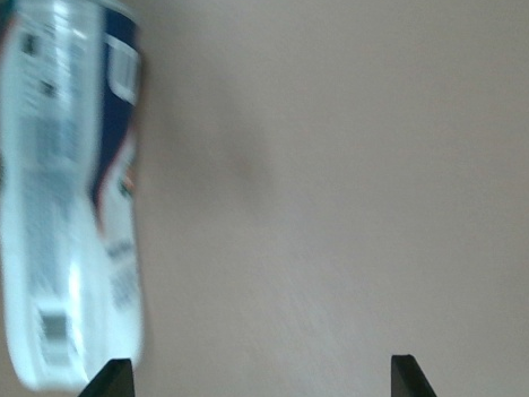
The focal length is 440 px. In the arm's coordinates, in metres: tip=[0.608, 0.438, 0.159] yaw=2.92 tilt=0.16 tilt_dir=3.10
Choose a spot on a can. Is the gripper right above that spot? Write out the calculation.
Can: pixel (67, 63)
Where the gripper would land: (240, 270)
Gap right in the picture ~ -0.089 m
Gap up in the picture ~ 0.127 m
Picture right, in the arm's axes = (cos(yaw), sin(yaw)) = (cos(2.92), sin(2.92)) = (-0.976, 0.220)
Picture up, in the arm's axes = (-sin(yaw), cos(yaw)) = (-0.220, -0.976)
Move = gap right * picture right + gap up * picture up = -0.089 * (-0.976, 0.220) + 0.127 * (-0.220, -0.976) = (0.059, -0.144) m
Goal = tip + move = (0.608, 0.438) + (0.059, -0.144) = (0.667, 0.294) m
Distance to move = sqrt(0.059**2 + (-0.144)**2) = 0.156 m
Lined up (within 0.02 m)? 0.156 >= 0.02, so no
